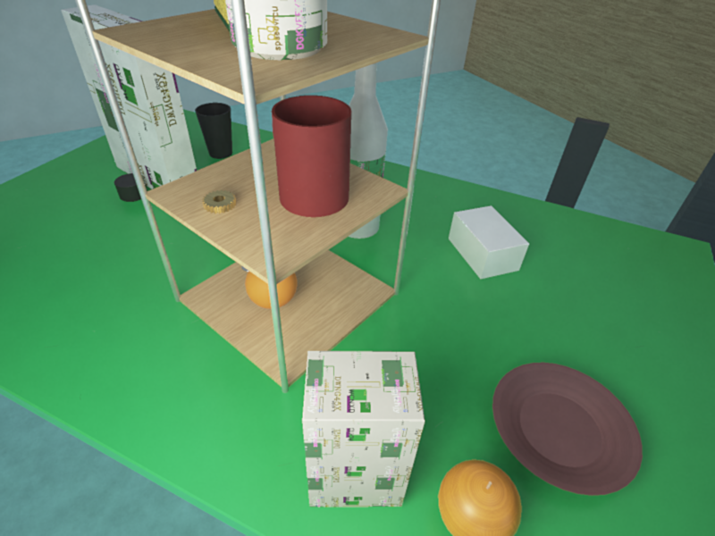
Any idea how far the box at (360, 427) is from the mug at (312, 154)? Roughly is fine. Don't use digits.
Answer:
twenty-seven centimetres
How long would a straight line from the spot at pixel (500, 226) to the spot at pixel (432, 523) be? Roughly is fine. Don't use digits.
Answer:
forty-six centimetres
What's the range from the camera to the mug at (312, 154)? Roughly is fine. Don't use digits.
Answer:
forty-six centimetres
